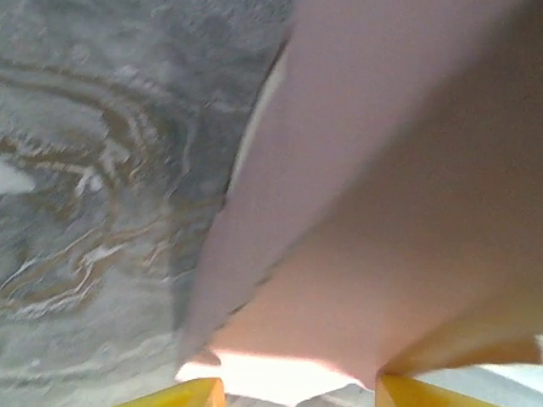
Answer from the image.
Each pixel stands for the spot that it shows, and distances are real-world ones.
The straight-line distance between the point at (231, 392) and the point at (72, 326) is 2 inches.
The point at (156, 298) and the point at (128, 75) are 3 inches apart.
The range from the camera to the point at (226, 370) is 5 inches.
